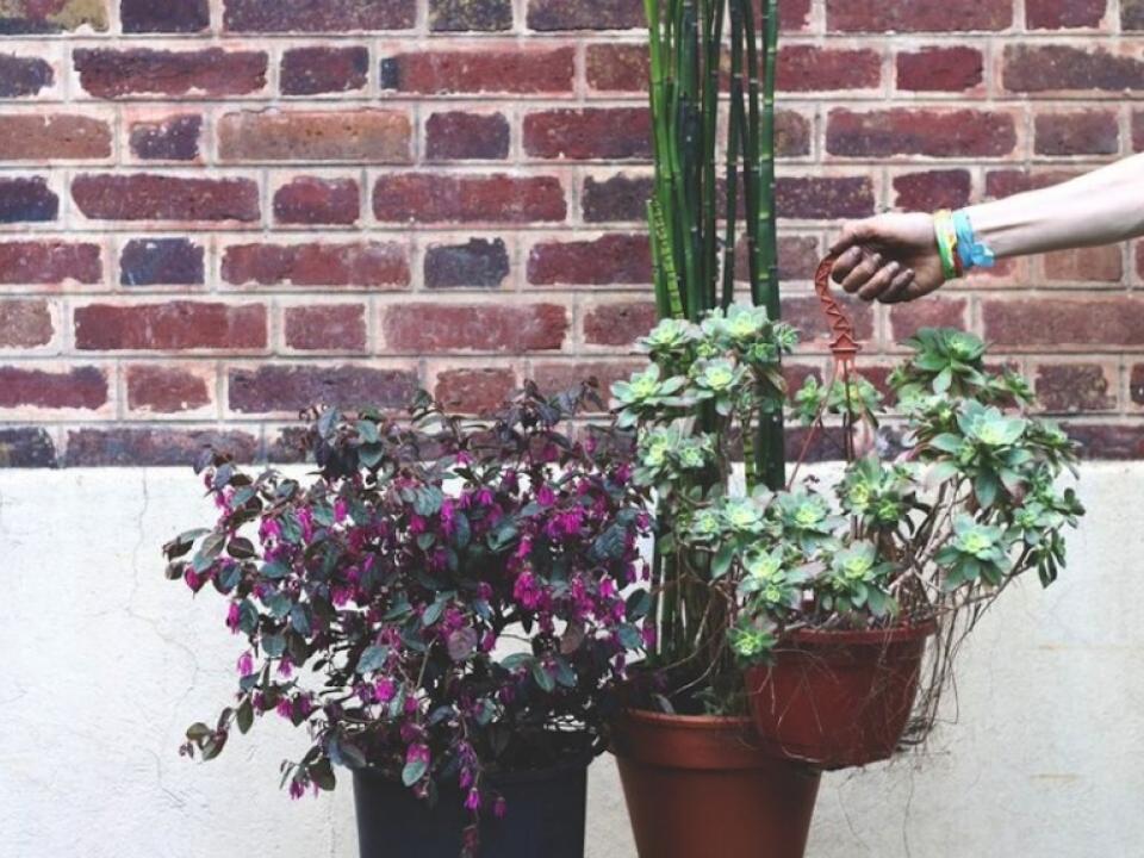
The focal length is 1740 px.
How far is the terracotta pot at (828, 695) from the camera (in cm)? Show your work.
Opposite edges: (748, 695), (916, 695)
Actual span: about 21.9 cm
Span in the image = 916 - 748 = 168 px
Distance from the camera = focal length * actual span / span in the image = 1740 * 21.9 / 168 = 226.8 cm
